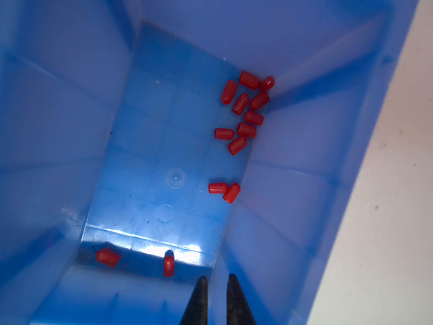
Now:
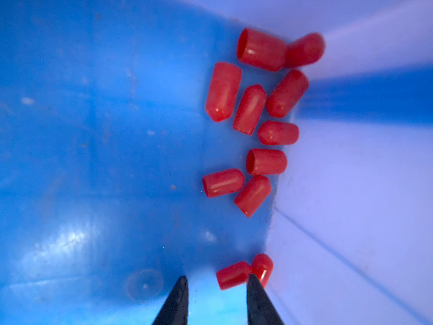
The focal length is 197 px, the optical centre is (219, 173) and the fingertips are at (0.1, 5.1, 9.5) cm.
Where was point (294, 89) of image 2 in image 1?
[262, 99]
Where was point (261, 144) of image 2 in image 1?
[244, 122]
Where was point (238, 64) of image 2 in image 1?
[237, 83]
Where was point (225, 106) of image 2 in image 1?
[228, 100]
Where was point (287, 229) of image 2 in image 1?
[253, 167]
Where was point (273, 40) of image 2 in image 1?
[253, 76]
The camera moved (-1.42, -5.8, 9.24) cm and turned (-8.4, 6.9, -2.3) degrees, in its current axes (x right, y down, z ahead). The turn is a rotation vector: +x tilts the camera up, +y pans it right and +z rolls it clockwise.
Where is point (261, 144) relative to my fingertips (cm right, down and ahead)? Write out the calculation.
Same point in image 1: (244, 122)
Lens distortion: small, but non-square pixels can throw off triangulation
Depth ≈ 9.4 cm
Right of the camera = (x - centre x) * depth / focal length = (261 - 219) * 9.4 / 197 = 2.0 cm
Down from the camera = (y - centre y) * depth / focal length = (144 - 173) * 9.4 / 197 = -1.4 cm
Offset = (right, down, depth) - fingertips = (2.0, -1.4, 9.4) - (0.1, 5.1, 9.5) = (1.9, -6.5, -0.1) cm
Is that point where the fingertips would close? no
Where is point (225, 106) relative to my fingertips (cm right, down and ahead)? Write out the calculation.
Same point in image 1: (228, 100)
Lens distortion: small, but non-square pixels can throw off triangulation
Depth ≈ 7.5 cm
Right of the camera ≈ 0.2 cm
Down from the camera ≈ -2.4 cm
Offset = (right, down, depth) - fingertips = (0.2, -2.4, 7.5) - (0.1, 5.1, 9.5) = (0.1, -7.5, -2.0) cm
Is that point where the fingertips would close? no
